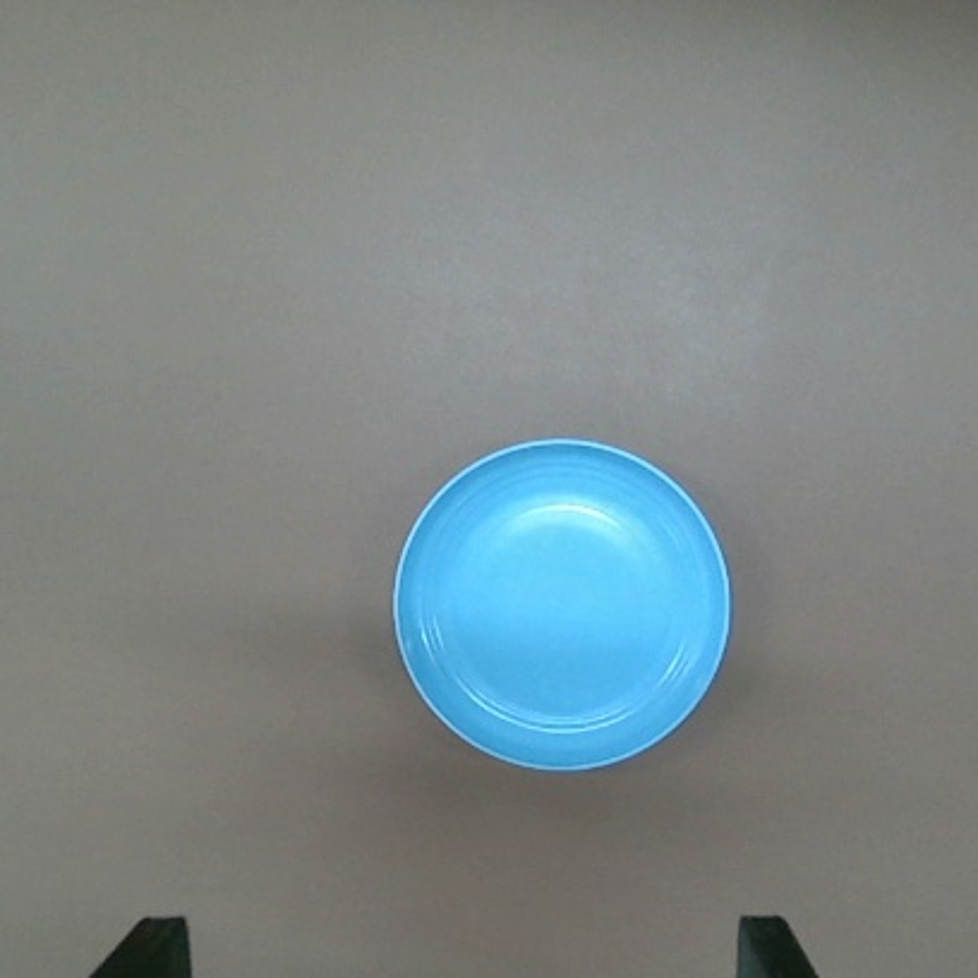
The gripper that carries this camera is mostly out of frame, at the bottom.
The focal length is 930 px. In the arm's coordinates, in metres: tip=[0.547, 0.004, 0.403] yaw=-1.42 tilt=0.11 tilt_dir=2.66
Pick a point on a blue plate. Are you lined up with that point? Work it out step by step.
Blue plate: at (562, 586)
Spot straight below the gripper: (550, 572)
Error right in the picture ≈ 0.007 m
Error up in the picture ≈ -0.008 m
Picture right, in the arm's axes = (cos(yaw), sin(yaw)) = (cos(-1.42), sin(-1.42)) = (0.150, -0.989)
Picture up, in the arm's axes = (-sin(yaw), cos(yaw)) = (0.989, 0.150)
Move = error right × picture right + error up × picture up = 0.007 × (0.150, -0.989) + (-0.008) × (0.989, 0.150) = (-0.007, -0.008) m
Goal = tip + move = (0.547, 0.004) + (-0.007, -0.008) = (0.540, -0.004) m
Distance to move = √((-0.007)² + (-0.008)²) = 0.011 m
Lined up (within 0.02 m)? 0.011 < 0.02, so yes
